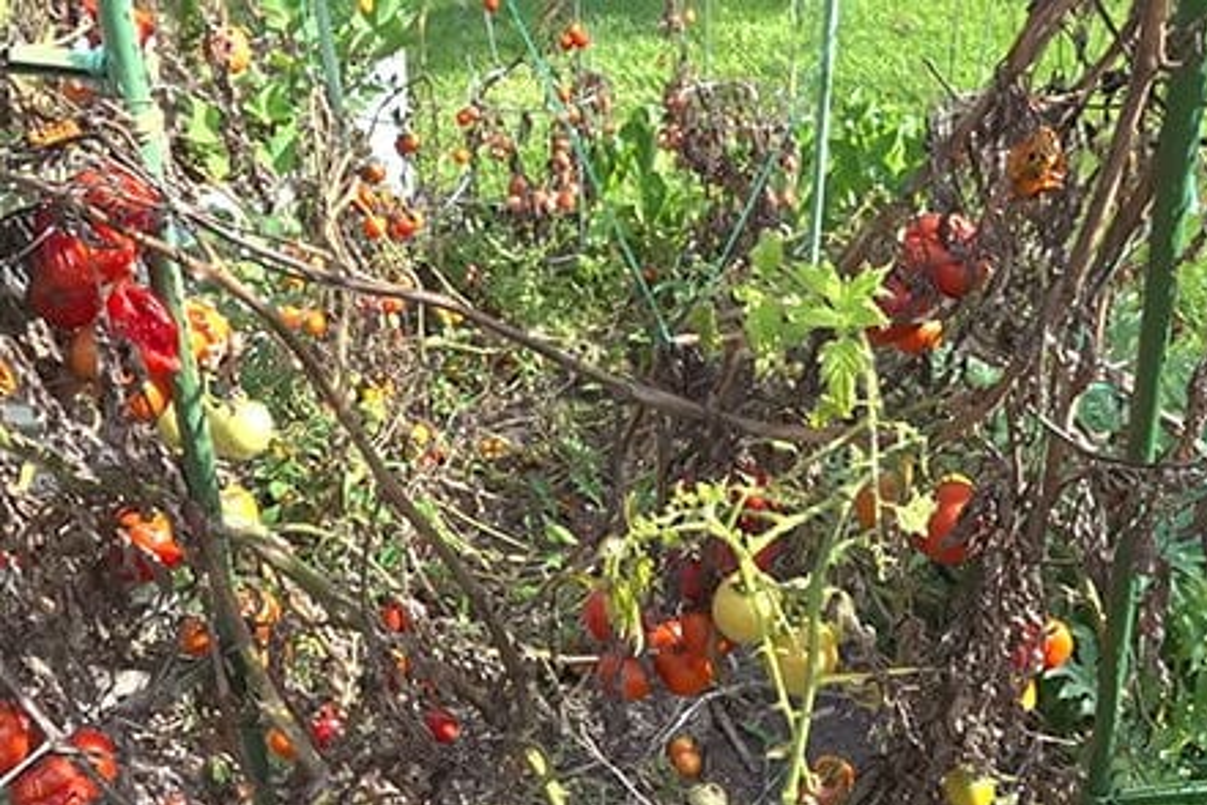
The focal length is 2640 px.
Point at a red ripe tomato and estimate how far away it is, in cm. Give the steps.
Position in the image: (146, 327)
Edges: (119, 283), (173, 371)
Size in pixels = √((173 - 119)² + (371 - 283)²) = 103 px
Physical size ≈ 6.0 cm
Depth = focal length · physical size / size in pixels = 2640 · 6.0 / 103 = 153.8 cm
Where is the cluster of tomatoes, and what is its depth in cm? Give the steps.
Position in the image: (105, 280)
Edges: (78, 173), (143, 417)
Size in pixels = √((143 - 78)² + (417 - 173)²) = 253 px
Physical size ≈ 14.0 cm
Depth = focal length · physical size / size in pixels = 2640 · 14.0 / 253 = 146.1 cm
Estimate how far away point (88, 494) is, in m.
1.59
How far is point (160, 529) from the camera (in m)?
1.63
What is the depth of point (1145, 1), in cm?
145.4
